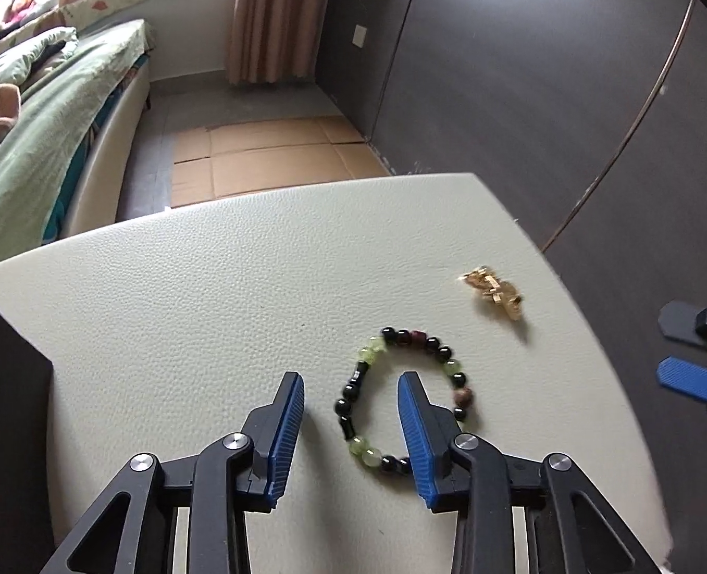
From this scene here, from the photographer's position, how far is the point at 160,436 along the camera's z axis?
101 millimetres

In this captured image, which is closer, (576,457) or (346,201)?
(576,457)

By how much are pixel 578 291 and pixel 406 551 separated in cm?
56.4

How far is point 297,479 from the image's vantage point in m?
0.10

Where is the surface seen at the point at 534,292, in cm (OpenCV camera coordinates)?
(11.6, 0.3, 18.3)

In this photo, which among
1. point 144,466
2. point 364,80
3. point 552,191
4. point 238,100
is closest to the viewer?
point 144,466

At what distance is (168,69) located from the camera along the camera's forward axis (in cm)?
105.0

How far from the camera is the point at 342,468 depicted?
11.1 centimetres

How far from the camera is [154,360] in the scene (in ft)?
0.39

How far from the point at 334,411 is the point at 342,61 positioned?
1.40 m

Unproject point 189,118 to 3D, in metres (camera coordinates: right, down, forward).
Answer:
(-0.649, -0.681, 1.035)

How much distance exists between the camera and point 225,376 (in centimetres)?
12.3

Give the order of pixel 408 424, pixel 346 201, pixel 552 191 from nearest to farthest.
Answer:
pixel 408 424 < pixel 346 201 < pixel 552 191

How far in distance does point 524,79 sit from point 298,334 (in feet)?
2.13

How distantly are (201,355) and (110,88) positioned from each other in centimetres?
82.6

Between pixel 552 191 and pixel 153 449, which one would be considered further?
pixel 552 191

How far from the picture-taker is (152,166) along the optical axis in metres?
0.84

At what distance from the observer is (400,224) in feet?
0.64

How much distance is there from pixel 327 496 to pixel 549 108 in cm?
64.9

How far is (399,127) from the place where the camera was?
0.89 metres

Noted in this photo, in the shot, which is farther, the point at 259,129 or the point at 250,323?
the point at 259,129

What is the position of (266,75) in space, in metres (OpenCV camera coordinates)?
(-0.389, -0.968, 1.192)
